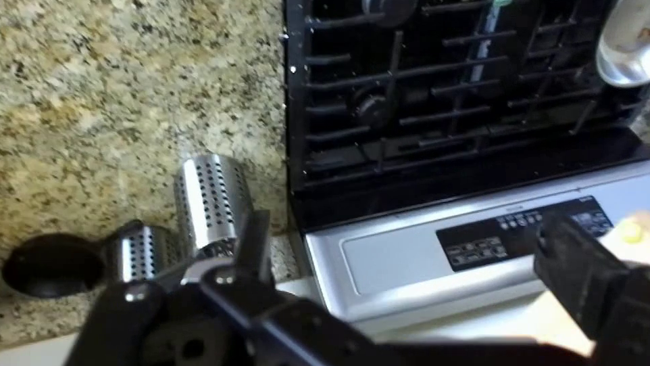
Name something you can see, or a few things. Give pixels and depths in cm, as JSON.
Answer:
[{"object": "stove", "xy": [386, 262], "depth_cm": 84.1}]

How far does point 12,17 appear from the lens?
22.48 inches

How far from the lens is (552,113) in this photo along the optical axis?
3.263 feet

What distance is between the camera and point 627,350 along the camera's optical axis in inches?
3.42

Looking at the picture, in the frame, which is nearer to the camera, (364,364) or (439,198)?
(364,364)

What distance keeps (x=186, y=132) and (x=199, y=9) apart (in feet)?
0.669

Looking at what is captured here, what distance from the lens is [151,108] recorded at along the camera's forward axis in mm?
719

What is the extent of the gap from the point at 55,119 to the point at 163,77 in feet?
0.528

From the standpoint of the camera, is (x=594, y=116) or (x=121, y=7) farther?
(x=594, y=116)

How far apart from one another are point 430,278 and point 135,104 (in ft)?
1.759

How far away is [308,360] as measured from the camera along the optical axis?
0.272ft

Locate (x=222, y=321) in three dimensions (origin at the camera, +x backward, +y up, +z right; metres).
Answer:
(-0.106, -0.030, -0.022)

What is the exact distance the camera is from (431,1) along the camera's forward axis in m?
0.726

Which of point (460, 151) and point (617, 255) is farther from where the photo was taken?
point (460, 151)

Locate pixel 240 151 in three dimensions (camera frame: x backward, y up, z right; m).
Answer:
(-0.831, 0.052, -0.142)

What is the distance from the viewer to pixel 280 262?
0.975m

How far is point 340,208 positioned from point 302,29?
0.346m

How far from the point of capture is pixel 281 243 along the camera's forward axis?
100.4 cm
